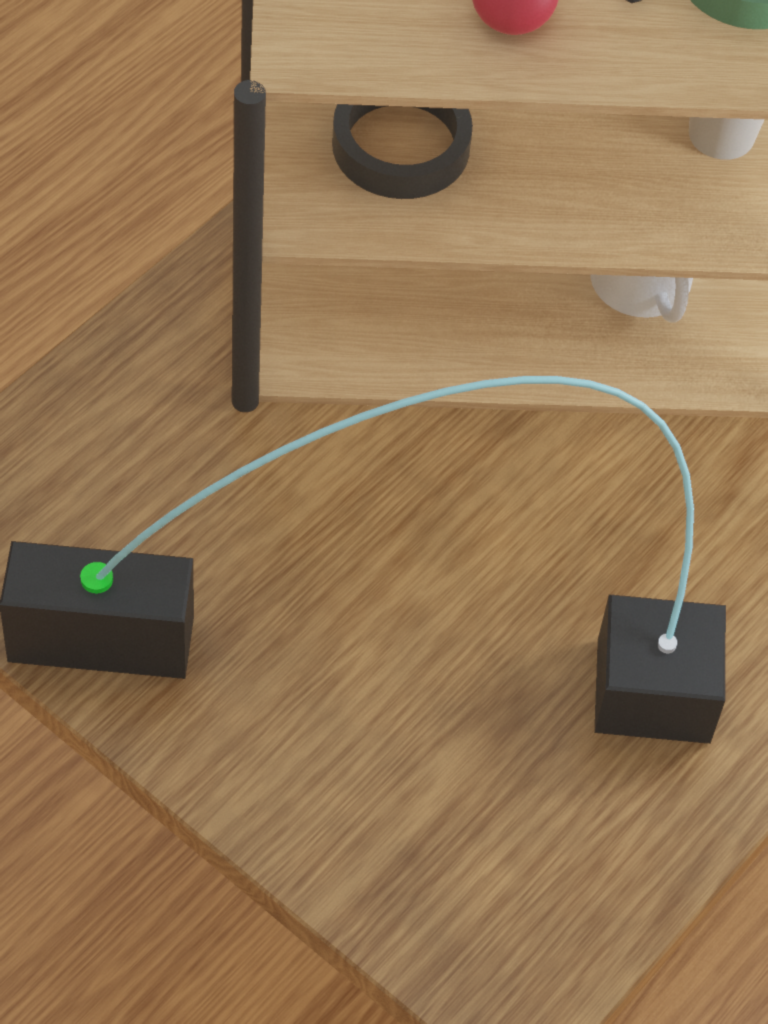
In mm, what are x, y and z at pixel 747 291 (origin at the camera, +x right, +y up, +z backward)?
(279, 169, -1961)

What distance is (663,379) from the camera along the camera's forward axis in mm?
1911

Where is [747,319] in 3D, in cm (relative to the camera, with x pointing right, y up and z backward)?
(27.7, 14.7, -194.6)

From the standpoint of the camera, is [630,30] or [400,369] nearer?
[630,30]

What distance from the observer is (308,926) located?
166.5 centimetres

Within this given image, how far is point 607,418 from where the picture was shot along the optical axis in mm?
1898

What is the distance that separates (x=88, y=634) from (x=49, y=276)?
1.133 m

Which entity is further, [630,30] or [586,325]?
[586,325]

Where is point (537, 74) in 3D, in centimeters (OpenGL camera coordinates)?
(9.8, 27.9, -162.9)

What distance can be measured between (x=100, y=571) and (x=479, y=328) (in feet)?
1.289

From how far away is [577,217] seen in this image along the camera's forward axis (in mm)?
1779

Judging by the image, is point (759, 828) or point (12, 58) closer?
point (759, 828)

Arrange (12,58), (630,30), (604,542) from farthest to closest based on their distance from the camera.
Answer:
(12,58), (604,542), (630,30)

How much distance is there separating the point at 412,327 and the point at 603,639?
12.40 inches

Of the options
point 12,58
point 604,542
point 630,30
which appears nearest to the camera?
point 630,30

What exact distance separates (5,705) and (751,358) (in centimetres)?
91.4

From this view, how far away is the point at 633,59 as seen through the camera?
1640 mm

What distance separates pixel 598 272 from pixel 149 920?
0.904 meters

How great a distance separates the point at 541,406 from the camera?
189.4 cm

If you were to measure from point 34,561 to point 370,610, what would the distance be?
24.4 centimetres

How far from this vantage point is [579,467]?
1.873 metres

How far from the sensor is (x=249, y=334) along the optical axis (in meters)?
1.804

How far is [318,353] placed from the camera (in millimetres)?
1907
